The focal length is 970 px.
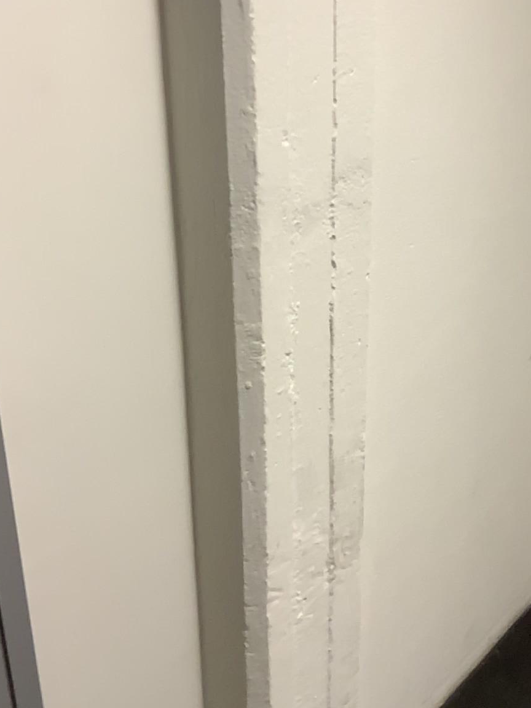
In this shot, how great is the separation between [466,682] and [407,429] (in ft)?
2.55

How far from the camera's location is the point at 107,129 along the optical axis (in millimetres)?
1052

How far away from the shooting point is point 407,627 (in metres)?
1.77

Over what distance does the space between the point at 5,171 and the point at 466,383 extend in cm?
96

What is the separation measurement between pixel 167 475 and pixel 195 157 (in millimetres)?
440

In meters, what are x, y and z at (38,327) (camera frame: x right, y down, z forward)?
(-0.25, -0.03, 1.07)

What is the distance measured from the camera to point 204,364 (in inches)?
48.5

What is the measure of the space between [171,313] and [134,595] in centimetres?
40

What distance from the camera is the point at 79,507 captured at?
3.96 ft

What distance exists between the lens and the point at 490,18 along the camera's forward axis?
4.55 feet

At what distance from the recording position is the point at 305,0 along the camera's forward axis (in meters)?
1.05

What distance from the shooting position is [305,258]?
3.91ft

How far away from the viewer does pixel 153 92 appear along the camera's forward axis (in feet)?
3.56

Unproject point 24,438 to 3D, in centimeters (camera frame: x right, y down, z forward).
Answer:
(-27, 9, 110)

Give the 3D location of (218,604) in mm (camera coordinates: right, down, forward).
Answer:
(-66, 352, 1397)

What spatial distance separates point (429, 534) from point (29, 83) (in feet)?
3.61

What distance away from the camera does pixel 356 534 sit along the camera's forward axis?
1.52 m
